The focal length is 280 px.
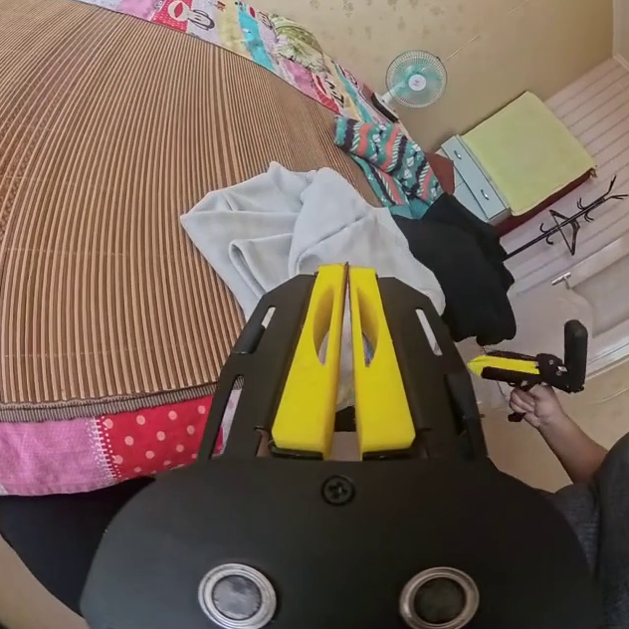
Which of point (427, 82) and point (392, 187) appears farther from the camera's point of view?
point (427, 82)

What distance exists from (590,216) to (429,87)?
7.200ft

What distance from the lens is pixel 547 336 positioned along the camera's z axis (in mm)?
2351

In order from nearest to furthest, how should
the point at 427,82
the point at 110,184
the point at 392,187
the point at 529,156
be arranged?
1. the point at 110,184
2. the point at 392,187
3. the point at 427,82
4. the point at 529,156

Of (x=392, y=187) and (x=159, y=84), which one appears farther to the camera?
(x=392, y=187)

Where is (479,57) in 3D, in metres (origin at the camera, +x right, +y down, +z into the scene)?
(1.294, -2.062, 1.383)

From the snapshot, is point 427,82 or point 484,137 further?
point 484,137

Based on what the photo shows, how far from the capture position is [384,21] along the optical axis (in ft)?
3.670

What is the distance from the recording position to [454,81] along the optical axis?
161.9 centimetres

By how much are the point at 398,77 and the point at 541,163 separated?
166.1 centimetres

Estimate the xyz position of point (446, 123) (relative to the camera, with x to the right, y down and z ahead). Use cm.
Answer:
(123.6, -180.4, 208.3)

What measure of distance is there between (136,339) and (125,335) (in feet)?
0.044

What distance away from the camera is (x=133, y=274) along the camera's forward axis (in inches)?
12.17

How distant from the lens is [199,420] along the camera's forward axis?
11.79 inches

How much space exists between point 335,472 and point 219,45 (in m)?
1.096

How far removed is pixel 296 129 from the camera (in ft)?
2.322

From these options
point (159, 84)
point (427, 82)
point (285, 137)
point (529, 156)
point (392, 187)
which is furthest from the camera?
point (529, 156)

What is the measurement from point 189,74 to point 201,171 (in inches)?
13.81

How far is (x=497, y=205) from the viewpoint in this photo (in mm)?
2039

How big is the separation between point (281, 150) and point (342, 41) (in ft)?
4.869

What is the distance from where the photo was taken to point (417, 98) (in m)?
1.432

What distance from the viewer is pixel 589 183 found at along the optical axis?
5.678ft

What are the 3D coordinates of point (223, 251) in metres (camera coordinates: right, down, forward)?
(-0.131, -0.086, 0.385)
